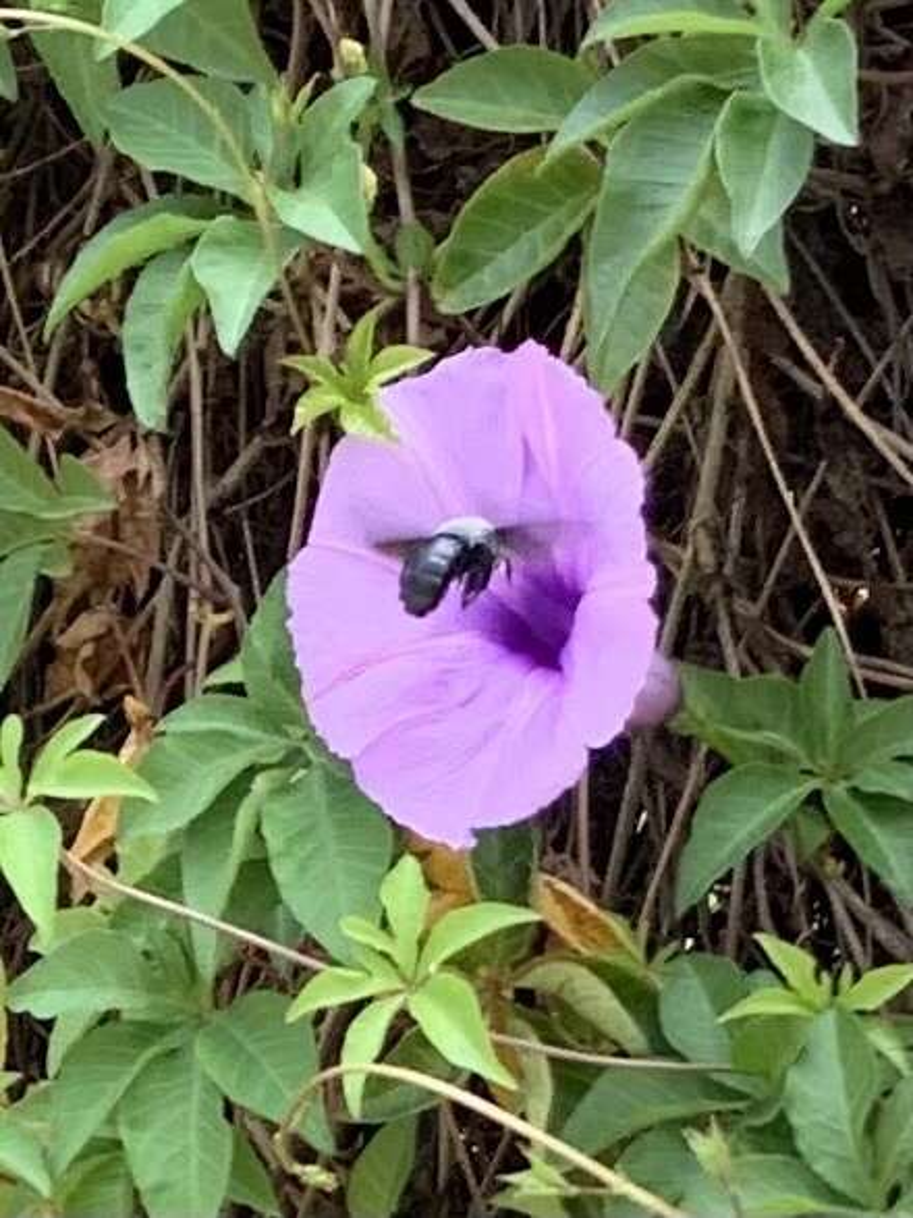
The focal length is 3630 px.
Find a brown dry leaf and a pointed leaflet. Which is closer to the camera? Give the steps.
Brown dry leaf: pixel (111, 804), depth ~ 62.9 cm
Pointed leaflet: pixel (644, 210), depth ~ 53.1 cm
Comparison: 53.1 < 62.9
Closer to the camera: pointed leaflet
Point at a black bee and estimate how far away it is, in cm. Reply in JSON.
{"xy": [457, 561], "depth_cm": 55.5}
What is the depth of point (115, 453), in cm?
67.5
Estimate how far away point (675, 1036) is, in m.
0.56
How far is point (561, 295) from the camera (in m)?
0.66
